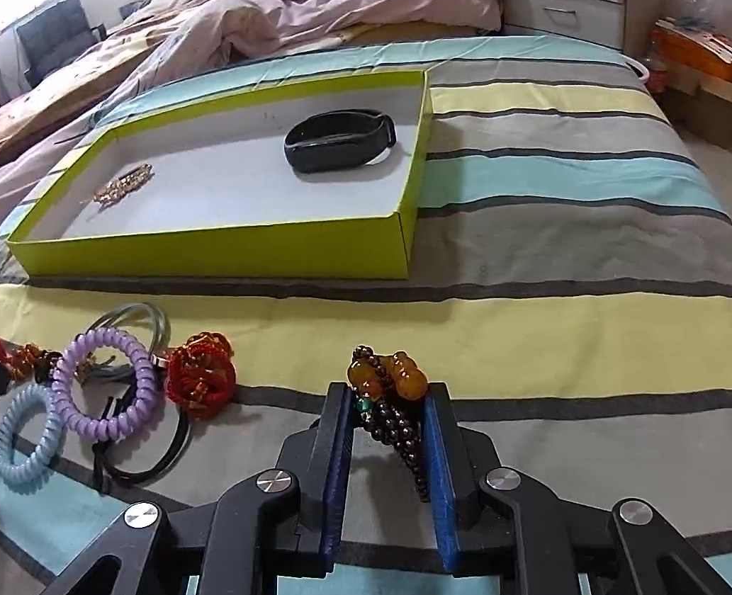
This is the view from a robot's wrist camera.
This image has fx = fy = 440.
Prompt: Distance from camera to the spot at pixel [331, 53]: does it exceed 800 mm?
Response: nope

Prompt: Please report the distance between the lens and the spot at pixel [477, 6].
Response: 96.3 cm

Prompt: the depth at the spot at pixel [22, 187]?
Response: 56.2 cm

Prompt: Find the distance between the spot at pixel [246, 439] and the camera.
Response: 14.7 cm

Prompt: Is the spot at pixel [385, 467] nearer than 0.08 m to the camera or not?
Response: nope

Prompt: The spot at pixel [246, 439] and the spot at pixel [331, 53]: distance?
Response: 37.9 cm

